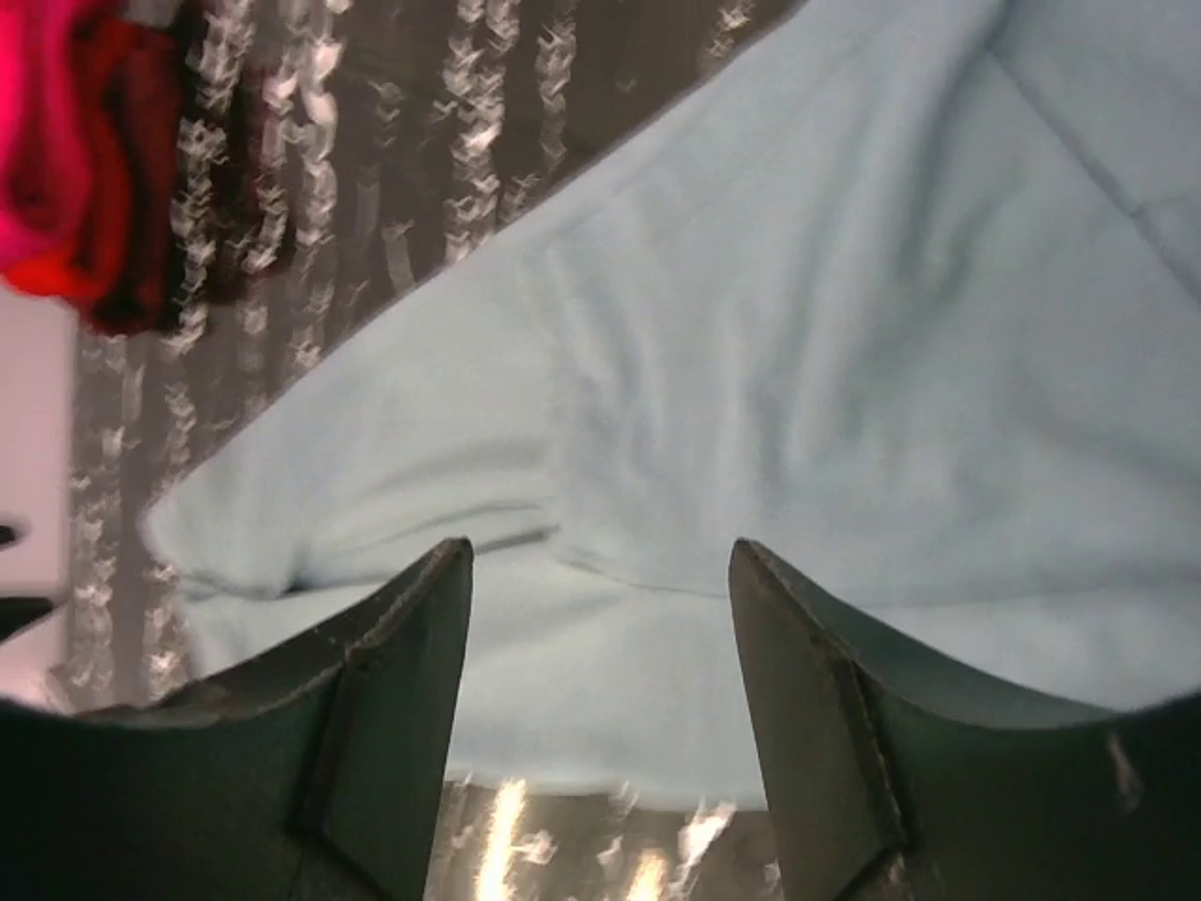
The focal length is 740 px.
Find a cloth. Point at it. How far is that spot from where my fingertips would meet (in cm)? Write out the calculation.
Where the fingertips would meet: pixel (599, 554), depth ≈ 14.9 cm
Cloth: pixel (866, 318), depth ≈ 22.9 cm
Forward = object depth - fingertip depth = 22.9 - 14.9 = 8.0 cm
Right of the fingertips ≈ 8.2 cm
Down from the fingertips ≈ -6.3 cm
Distance = √(forward² + right² + down²) = √(8.0² + 8.2² + (-6.3)²) = 13.1 cm
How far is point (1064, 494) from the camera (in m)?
0.20
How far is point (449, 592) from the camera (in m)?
0.13
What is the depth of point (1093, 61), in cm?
18.8
